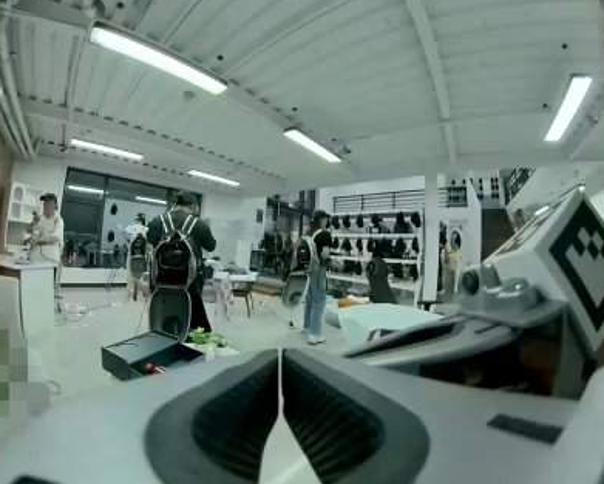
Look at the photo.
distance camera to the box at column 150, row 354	0.61 m
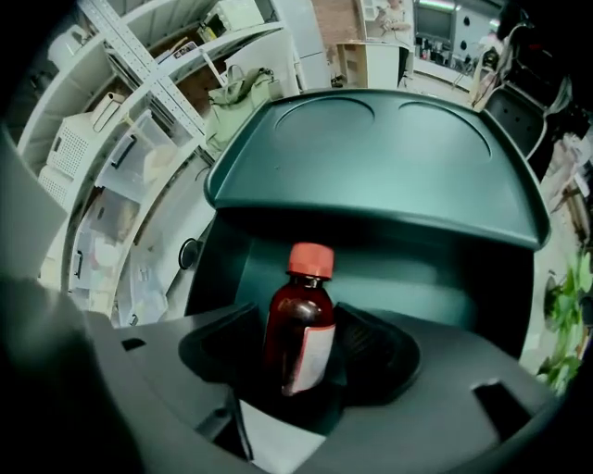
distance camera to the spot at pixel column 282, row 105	0.12 m
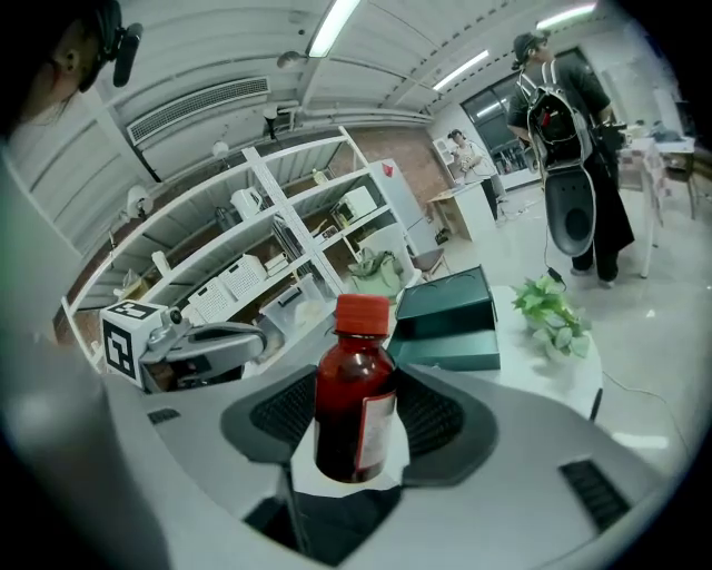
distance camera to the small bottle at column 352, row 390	0.09 m
